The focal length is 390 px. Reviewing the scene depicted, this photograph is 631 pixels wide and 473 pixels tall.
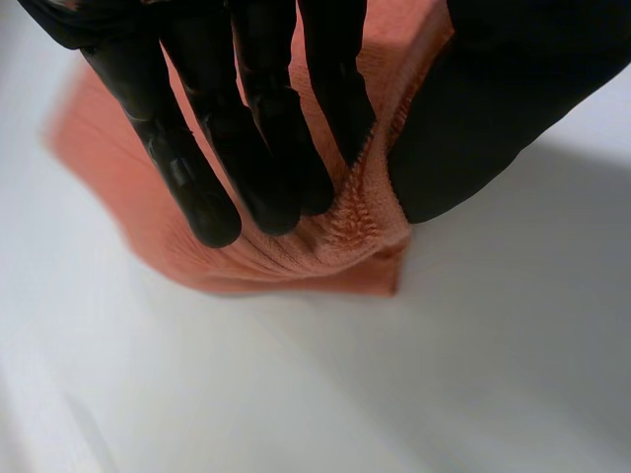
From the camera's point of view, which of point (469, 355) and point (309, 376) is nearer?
point (469, 355)

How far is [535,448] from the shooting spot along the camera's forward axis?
180 millimetres

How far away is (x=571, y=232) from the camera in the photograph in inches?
7.49

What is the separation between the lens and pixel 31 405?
317mm

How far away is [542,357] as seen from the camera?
18.6 centimetres

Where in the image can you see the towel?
(344, 237)

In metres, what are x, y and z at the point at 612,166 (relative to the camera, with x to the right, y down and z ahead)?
(0.146, -0.036, 0.189)

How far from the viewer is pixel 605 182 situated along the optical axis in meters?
0.188

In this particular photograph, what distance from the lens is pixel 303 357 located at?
0.232 meters

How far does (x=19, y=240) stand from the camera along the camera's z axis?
39.3cm

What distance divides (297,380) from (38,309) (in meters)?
0.261

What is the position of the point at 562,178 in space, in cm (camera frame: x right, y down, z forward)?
(12.6, -3.1, 19.6)

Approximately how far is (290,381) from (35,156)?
15.29 inches

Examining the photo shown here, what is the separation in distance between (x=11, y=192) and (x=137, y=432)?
32.6cm

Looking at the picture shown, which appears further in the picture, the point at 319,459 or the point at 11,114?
the point at 11,114

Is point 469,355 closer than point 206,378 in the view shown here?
Yes

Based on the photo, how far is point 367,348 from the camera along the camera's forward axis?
0.219m

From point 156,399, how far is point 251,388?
0.078 m
